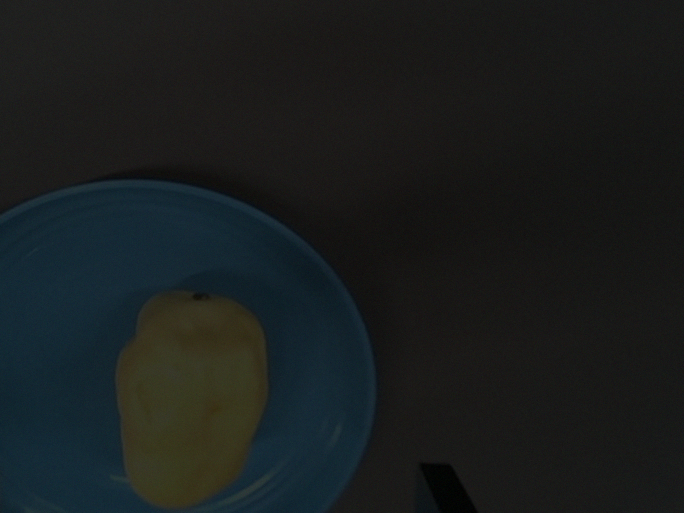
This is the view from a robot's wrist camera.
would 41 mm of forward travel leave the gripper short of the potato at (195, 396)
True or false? True
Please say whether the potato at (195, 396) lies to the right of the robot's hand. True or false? False
